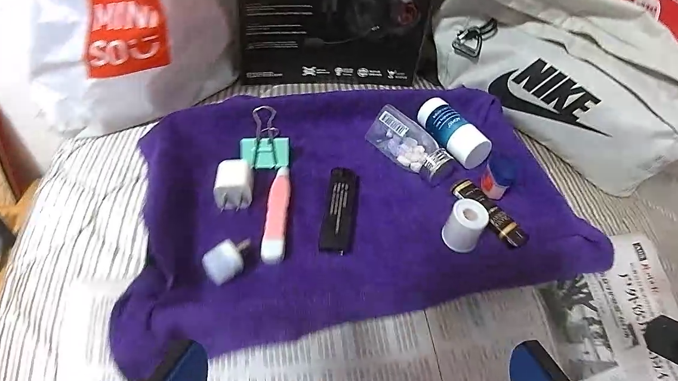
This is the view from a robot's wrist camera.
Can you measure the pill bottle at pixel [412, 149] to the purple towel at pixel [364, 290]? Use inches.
6 inches
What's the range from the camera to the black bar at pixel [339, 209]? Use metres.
0.27 metres
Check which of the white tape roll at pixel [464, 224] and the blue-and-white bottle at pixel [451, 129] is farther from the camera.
the blue-and-white bottle
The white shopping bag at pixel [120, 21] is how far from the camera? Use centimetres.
22 centimetres
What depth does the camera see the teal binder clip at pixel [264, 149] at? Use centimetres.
30 centimetres
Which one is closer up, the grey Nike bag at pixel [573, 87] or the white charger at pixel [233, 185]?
the white charger
